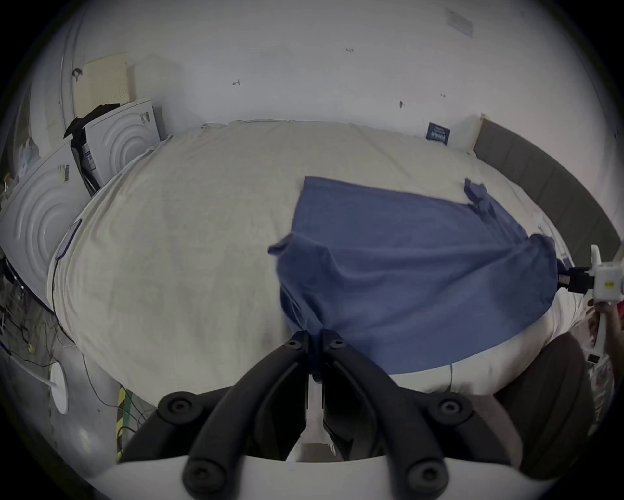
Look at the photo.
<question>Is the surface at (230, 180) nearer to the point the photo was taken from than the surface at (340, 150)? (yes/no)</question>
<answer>Yes</answer>
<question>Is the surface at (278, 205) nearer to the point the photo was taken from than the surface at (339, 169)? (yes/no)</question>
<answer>Yes</answer>
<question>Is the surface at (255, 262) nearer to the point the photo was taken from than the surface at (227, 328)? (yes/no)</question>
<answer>No</answer>
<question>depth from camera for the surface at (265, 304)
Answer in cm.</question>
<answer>18.5</answer>
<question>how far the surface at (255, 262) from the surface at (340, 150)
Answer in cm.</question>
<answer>42.2</answer>
